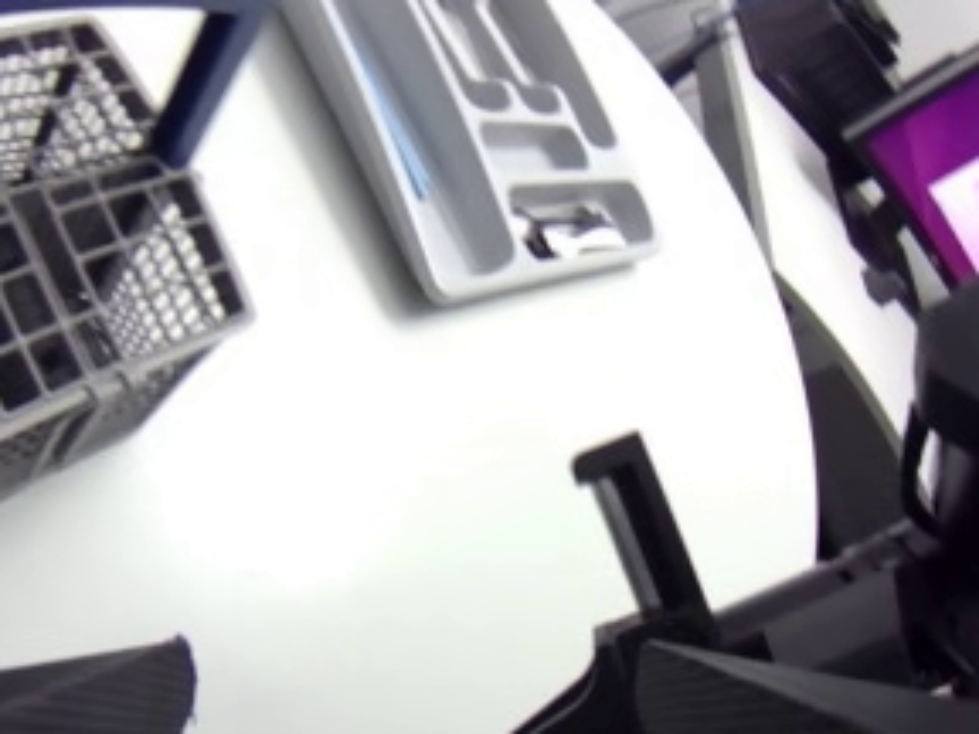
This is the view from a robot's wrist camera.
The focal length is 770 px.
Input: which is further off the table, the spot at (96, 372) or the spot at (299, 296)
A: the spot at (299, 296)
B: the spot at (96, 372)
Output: B: the spot at (96, 372)
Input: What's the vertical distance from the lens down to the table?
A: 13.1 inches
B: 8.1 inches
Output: A: 13.1 inches
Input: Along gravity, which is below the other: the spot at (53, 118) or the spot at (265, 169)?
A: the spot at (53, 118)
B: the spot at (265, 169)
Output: B: the spot at (265, 169)
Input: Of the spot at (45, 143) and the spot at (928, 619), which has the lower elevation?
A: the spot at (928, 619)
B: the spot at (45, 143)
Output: B: the spot at (45, 143)
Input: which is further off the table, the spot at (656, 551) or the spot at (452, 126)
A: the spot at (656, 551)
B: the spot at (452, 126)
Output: A: the spot at (656, 551)
